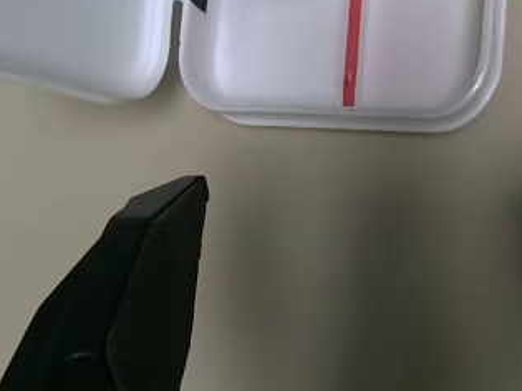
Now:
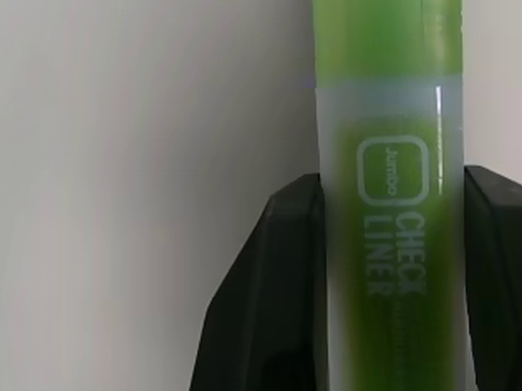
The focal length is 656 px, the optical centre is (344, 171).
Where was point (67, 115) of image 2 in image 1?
hidden
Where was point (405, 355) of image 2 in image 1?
out of view
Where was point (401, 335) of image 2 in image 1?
out of view
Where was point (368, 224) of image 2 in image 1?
out of view
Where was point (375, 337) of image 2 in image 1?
out of view
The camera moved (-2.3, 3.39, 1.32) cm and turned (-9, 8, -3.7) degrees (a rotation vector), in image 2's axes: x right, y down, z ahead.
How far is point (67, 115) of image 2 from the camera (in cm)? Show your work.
In image 1: hidden, so can't triangulate
Depth by eye ≈ 17.3 cm
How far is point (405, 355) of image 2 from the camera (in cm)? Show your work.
In image 1: out of view, so can't triangulate
Depth by eye ≈ 10.9 cm
